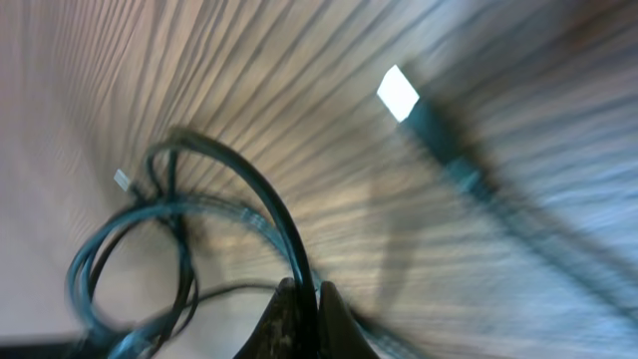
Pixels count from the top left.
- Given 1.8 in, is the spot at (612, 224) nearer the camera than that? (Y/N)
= N
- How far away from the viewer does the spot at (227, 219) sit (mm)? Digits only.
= 209
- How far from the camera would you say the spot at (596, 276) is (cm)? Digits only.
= 10.0
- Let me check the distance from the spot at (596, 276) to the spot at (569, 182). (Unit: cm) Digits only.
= 3.4
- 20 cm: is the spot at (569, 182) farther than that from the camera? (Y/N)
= N
